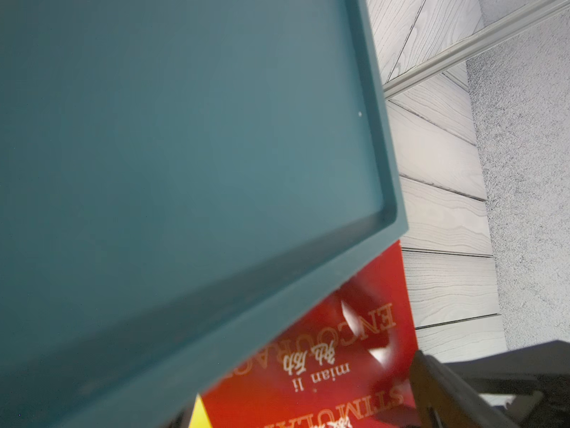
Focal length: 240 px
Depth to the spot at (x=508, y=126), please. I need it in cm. 52.2 centimeters.
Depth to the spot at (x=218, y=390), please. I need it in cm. 10.1 centimeters.
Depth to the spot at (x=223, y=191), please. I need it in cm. 4.4 centimeters.
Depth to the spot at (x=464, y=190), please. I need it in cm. 57.8 centimeters.
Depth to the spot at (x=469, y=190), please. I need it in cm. 57.1 centimeters.
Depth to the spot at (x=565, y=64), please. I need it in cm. 46.3 centimeters.
